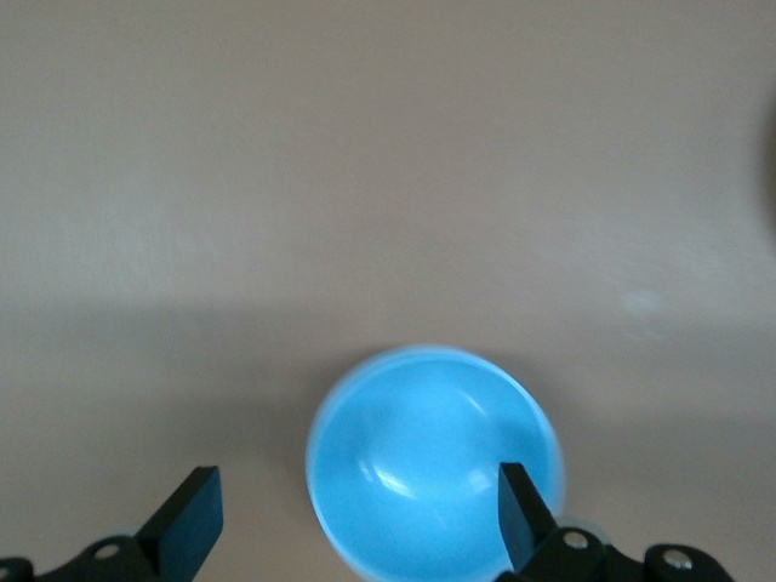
[request] The gripper must shift which way to line up with the blue bowl at pixel (414,433), left or right?
[reply] Going by the photo, right.
[request] What's the approach distance from the fingertips to the blue bowl at pixel (414,433)? In centimeters, please. Roughly is fine.
[reply] Something like 13 centimetres.
